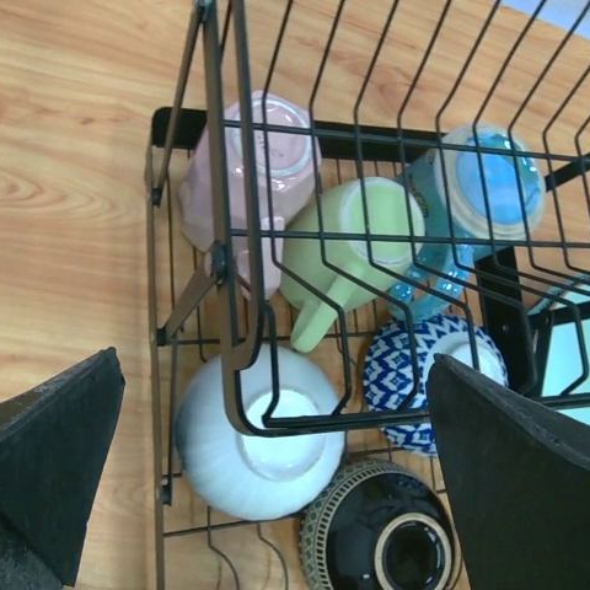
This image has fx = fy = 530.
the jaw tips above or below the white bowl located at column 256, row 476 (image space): Above.
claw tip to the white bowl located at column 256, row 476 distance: 186 mm.
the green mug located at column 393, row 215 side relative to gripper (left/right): Right.
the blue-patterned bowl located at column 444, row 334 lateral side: Right.
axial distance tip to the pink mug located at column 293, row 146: 181 mm.
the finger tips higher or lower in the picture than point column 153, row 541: Higher.
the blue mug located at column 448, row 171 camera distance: 333 mm.
